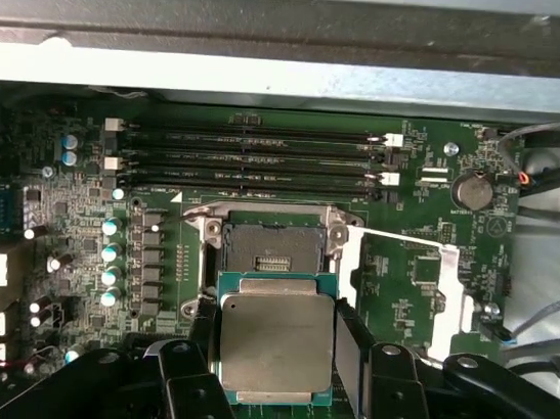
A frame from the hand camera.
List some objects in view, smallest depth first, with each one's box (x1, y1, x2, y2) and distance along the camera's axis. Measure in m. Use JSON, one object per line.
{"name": "metal CPU socket", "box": [220, 279, 334, 404], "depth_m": 0.148}
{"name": "cylindrical capacitor", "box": [61, 134, 79, 150], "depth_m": 0.221}
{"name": "cylindrical capacitor", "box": [61, 150, 78, 167], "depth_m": 0.222}
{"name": "cylindrical capacitor", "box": [24, 225, 48, 240], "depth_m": 0.223}
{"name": "cylindrical capacitor", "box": [48, 253, 73, 272], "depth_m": 0.223}
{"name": "cylindrical capacitor", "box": [30, 309, 52, 328], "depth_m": 0.225}
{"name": "cylindrical capacitor", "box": [101, 217, 122, 236], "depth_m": 0.226}
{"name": "cylindrical capacitor", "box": [30, 295, 52, 314], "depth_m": 0.226}
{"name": "cylindrical capacitor", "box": [101, 243, 122, 263], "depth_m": 0.227}
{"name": "cylindrical capacitor", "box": [101, 266, 122, 286], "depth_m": 0.228}
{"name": "cylindrical capacitor", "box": [100, 287, 121, 308], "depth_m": 0.230}
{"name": "cylindrical capacitor", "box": [64, 344, 85, 365], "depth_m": 0.236}
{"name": "black cable", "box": [508, 361, 559, 375], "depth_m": 0.253}

